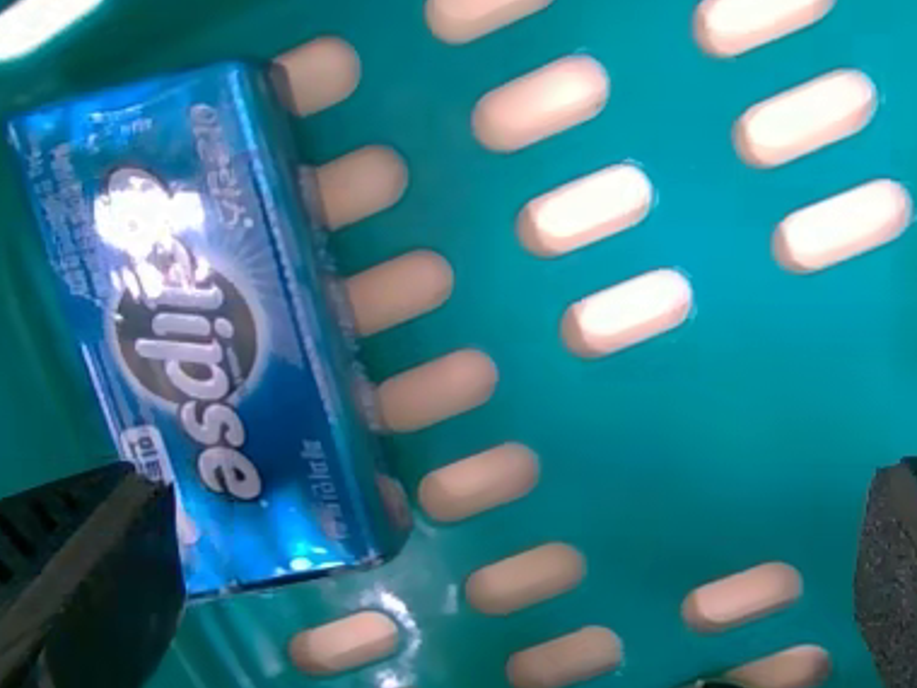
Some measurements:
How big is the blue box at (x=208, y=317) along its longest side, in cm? 7.6 cm
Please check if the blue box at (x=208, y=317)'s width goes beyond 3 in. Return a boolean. false
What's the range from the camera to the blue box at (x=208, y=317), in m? 0.138 m
